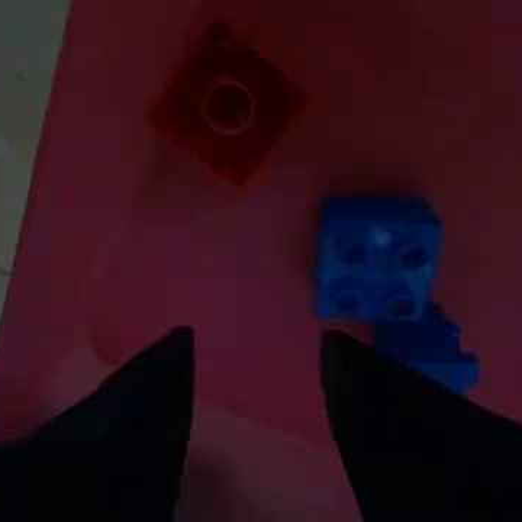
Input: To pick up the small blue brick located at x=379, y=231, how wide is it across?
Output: 31 millimeters
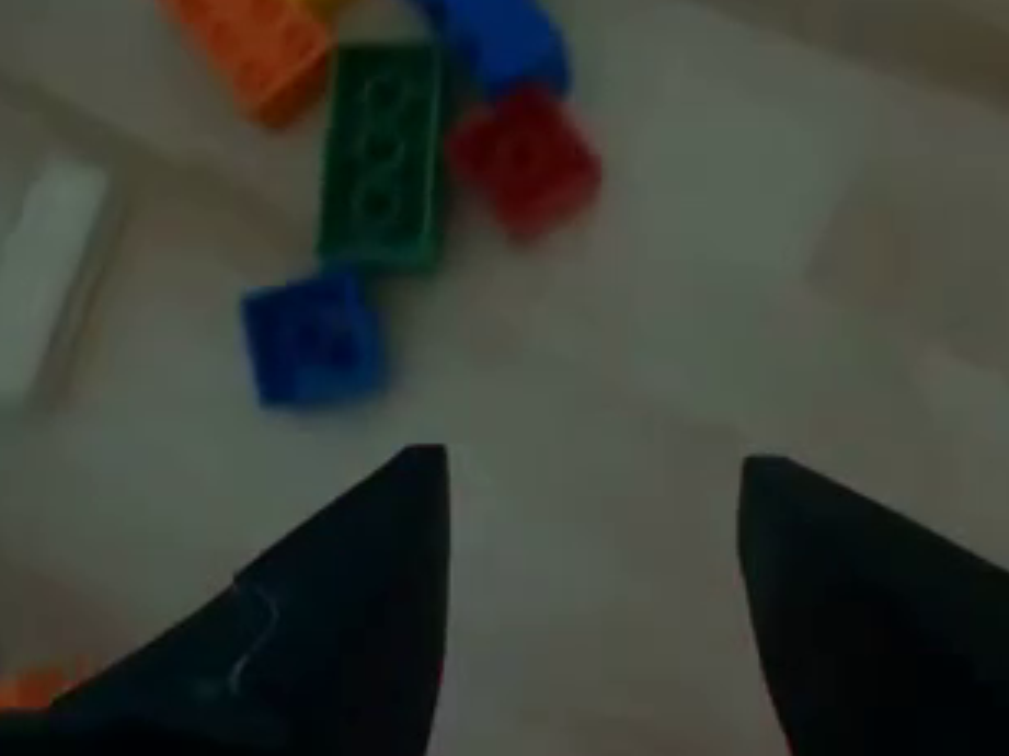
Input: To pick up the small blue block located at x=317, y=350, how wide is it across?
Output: 36 millimeters
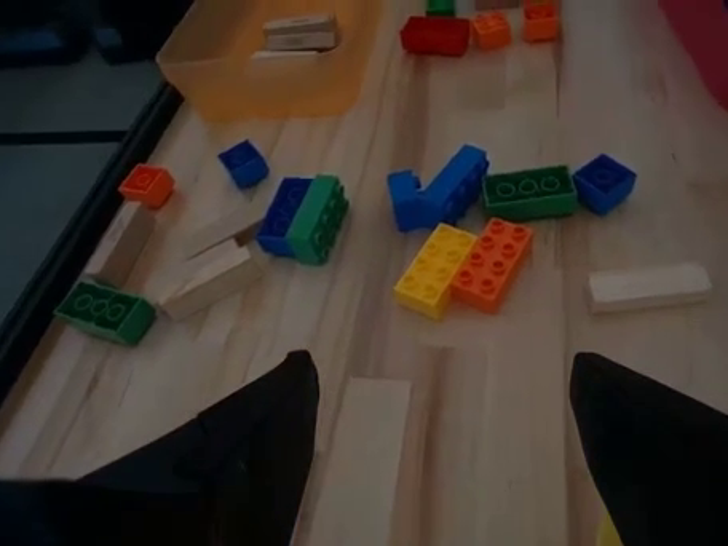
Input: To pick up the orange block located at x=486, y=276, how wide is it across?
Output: 33 millimeters
